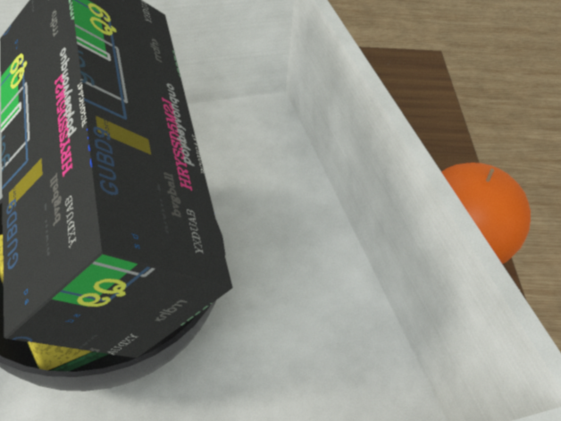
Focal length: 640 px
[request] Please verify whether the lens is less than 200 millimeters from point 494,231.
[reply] No
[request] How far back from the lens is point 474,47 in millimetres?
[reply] 2337
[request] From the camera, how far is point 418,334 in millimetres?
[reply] 403
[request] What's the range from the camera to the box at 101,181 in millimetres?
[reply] 262
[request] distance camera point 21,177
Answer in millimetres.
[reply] 305
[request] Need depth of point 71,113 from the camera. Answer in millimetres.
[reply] 289
